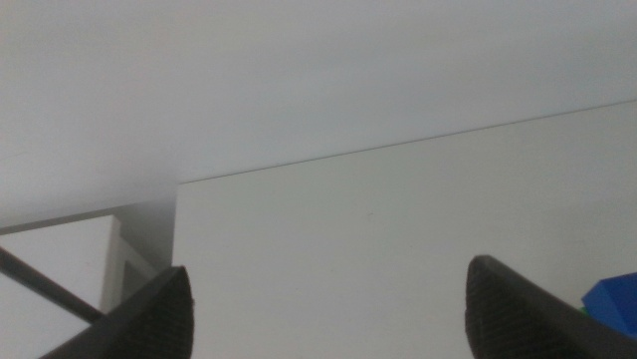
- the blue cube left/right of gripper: right
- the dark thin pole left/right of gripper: left
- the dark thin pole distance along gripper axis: 27.6 centimetres
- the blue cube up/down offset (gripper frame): down by 17.4 centimetres
